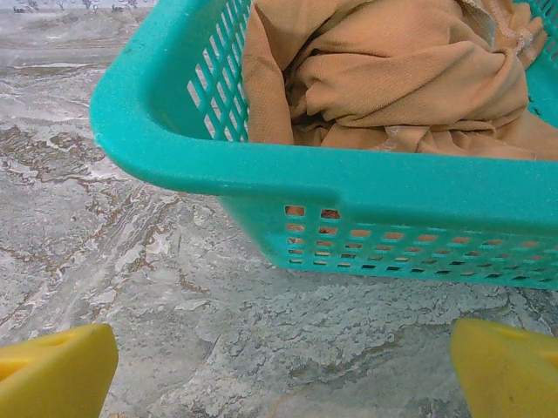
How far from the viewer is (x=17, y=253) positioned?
17.9cm

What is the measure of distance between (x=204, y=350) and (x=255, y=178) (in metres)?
0.11

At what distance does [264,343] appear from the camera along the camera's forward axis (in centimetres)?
14.9

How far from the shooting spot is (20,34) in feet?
1.10

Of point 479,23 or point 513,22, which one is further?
point 513,22

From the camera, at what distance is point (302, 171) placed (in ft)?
0.22

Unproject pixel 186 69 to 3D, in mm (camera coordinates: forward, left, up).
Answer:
(107, 30, 44)

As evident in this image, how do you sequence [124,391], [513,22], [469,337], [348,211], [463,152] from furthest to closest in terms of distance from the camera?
[513,22], [463,152], [124,391], [469,337], [348,211]

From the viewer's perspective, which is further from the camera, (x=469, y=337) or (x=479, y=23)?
(x=479, y=23)

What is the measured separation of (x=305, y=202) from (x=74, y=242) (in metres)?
0.17

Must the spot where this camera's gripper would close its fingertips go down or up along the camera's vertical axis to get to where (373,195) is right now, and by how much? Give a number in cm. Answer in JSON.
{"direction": "up", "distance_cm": 3.8}

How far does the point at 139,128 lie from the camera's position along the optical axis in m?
0.07

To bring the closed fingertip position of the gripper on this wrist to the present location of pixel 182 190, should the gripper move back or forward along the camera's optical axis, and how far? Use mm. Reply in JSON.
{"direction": "back", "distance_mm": 24}

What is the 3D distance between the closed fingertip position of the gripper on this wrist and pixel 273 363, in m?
0.06

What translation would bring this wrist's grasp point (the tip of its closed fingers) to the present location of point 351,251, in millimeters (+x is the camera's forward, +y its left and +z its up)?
(32, -25, 20)

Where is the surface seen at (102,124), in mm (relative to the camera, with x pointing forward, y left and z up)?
(76, 40, 19)

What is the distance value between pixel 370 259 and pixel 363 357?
44 mm

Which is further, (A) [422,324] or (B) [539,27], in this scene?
(B) [539,27]

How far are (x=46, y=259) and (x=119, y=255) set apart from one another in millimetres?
38

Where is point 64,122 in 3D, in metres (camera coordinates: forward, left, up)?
(0.248, 0.159, 0.064)

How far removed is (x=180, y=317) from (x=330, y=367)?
7.0cm

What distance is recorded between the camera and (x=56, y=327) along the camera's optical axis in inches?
6.07

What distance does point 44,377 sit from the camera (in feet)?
0.22

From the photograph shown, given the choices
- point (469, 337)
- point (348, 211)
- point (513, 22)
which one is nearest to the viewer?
point (348, 211)

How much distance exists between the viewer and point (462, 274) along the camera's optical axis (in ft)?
0.47

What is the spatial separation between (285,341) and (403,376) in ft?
0.17

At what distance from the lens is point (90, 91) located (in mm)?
272
